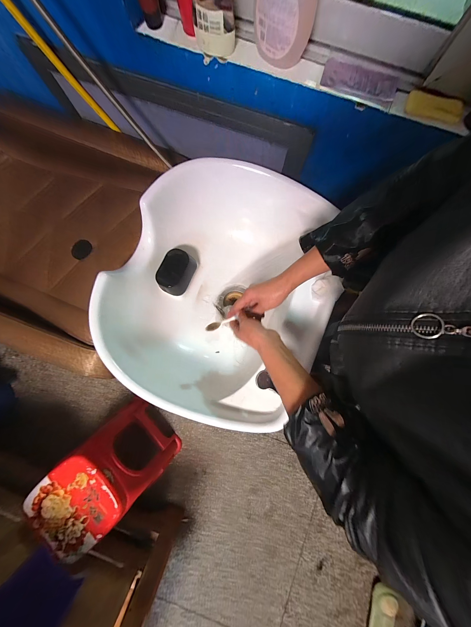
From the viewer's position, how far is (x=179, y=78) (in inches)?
18.54

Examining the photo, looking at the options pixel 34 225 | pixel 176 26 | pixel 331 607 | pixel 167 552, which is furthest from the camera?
pixel 331 607

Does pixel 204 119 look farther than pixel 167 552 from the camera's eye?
No

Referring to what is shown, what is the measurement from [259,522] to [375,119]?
5.392ft

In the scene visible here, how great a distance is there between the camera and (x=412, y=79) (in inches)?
15.46

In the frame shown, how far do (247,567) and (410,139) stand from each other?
1.785 metres

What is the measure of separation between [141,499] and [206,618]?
2.281 ft

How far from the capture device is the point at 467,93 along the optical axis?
0.379m

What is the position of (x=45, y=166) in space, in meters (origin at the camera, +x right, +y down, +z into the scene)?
(-0.645, -0.498, 0.724)

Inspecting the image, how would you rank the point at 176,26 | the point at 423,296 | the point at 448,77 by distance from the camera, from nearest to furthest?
the point at 423,296 < the point at 448,77 < the point at 176,26

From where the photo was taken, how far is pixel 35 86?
673 mm

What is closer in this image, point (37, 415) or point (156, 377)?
point (156, 377)

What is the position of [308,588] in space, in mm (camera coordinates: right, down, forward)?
(364, 1375, 1066)

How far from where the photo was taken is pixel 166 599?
1.088 m

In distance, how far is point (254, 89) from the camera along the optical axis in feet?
1.437

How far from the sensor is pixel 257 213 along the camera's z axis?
579 mm

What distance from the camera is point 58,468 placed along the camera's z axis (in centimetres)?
72.6

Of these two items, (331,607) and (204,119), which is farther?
(331,607)

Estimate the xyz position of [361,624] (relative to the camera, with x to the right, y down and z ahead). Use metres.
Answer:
(0.620, 1.535, 1.053)

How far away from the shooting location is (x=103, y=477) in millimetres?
727

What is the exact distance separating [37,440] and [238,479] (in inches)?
42.35

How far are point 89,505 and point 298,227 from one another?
3.644ft

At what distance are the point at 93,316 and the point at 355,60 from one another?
0.721 m
